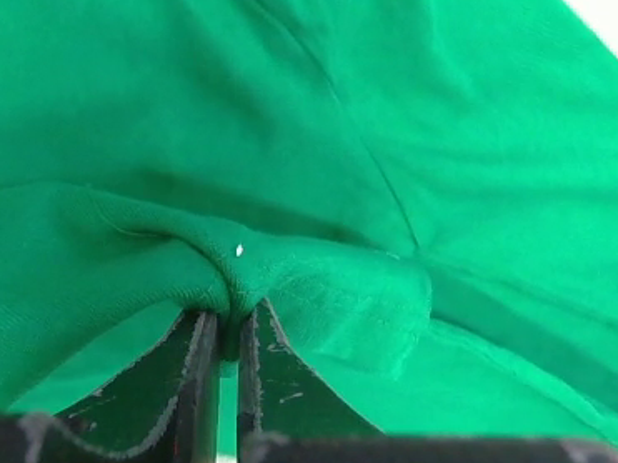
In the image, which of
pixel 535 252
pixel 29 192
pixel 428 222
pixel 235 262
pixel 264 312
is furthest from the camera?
pixel 535 252

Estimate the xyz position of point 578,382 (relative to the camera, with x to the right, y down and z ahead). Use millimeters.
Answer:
(154, 87, 385)

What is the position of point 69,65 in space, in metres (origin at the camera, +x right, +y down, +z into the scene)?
(-0.072, -0.050, 0.191)

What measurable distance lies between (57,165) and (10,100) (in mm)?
24

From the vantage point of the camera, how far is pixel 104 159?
20.5 cm

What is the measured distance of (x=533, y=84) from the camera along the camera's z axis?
11.31 inches

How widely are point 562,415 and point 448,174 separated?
0.176 meters

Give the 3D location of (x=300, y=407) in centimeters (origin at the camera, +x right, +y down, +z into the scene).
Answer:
(-0.1, 2.2, 8.3)

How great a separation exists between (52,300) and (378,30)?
0.146m

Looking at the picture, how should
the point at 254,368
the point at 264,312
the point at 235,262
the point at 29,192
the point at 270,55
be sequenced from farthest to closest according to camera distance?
the point at 270,55, the point at 29,192, the point at 235,262, the point at 264,312, the point at 254,368

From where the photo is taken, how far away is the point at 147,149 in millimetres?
211

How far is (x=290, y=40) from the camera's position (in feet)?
0.720

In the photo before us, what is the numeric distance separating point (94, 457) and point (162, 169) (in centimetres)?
18.2

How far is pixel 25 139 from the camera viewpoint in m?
0.192

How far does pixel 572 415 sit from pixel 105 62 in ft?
1.029

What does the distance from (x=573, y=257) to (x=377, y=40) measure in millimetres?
165

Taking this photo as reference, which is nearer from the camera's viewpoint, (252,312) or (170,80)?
(252,312)

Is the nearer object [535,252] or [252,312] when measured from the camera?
[252,312]

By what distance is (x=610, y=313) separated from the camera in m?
0.367

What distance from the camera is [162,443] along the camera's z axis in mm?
66

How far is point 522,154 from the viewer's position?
0.291 metres

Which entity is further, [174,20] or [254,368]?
[174,20]

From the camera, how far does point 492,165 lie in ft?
0.937
